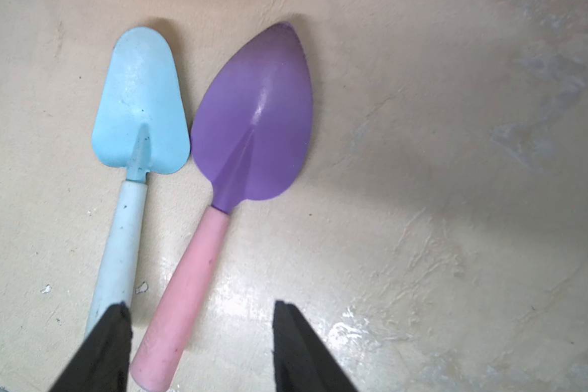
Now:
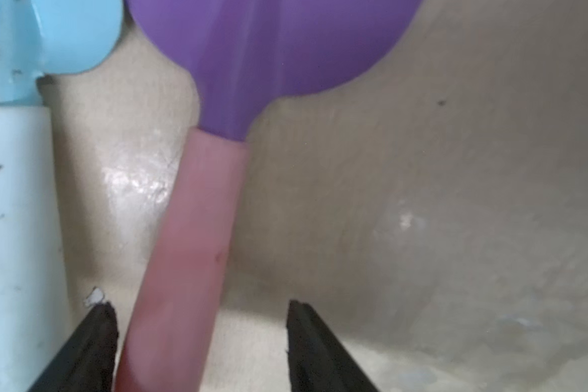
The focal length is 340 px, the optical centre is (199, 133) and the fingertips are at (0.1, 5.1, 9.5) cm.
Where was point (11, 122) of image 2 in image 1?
[134, 188]
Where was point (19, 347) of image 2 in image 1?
[115, 289]
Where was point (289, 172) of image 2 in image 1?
[247, 234]
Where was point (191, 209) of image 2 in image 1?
[202, 238]
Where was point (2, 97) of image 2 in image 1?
[131, 177]
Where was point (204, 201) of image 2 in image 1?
[208, 235]
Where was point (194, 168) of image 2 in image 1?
[206, 221]
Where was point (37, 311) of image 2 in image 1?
[126, 275]
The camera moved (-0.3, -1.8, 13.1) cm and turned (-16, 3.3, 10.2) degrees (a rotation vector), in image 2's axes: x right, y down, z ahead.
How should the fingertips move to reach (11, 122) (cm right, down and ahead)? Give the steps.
In image 1: (134, 188)
Lens distortion: small
Without the rotation = (134, 188) rotated by (16, -3.3, -10.2) degrees = (117, 105)
Shift in x = 117 − 11 = 106 px
Pixels from centre = 117 − 199 = -82 px
Depth = (focal length × move right − pixels from centre × move ahead) ÷ shift = (340 × (-0.3) − (-82) × 13.1) ÷ 106 = (-102 − (-1074.2)) ÷ 106 = 972.2 ÷ 106 = 9.2 cm
Right of the camera = (x − centre x) × depth ÷ focal length = (11 − 199) × 9.2 ÷ 340 = -5.1 cm
Down from the camera = (y − centre y) × depth ÷ focal length = (122 − 133) × 9.2 ÷ 340 = -0.3 cm
Offset = (right, down, depth) − fingertips = (-5.1, -0.3, 9.2) − (0.1, 5.1, 9.5) = (-5.2, -5.4, -0.3) cm
Between the fingers? no
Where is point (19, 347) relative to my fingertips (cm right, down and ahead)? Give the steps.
In image 1: (115, 289)
Lens distortion: small
Without the rotation = (115, 289) rotated by (16, -3.3, -10.2) degrees = (121, 199)
Shift in y = 199 − 347 = -148 px
Pixels from centre = 199 − 133 = 66 px
Depth = (focal length × move down − pixels from centre × move ahead) ÷ shift = (340 × (-1.8) − 66 × 13.1) ÷ (-148) = (-612 − 864.6) ÷ (-148) = -1476.6 ÷ (-148) = 10.0 cm
Right of the camera ≈ -5.3 cm
Down from the camera ≈ 5.9 cm
Offset = (right, down, depth) − fingertips = (-5.3, 5.9, 10.0) − (0.1, 5.1, 9.5) = (-5.4, 0.8, 0.5) cm
Between the fingers? no
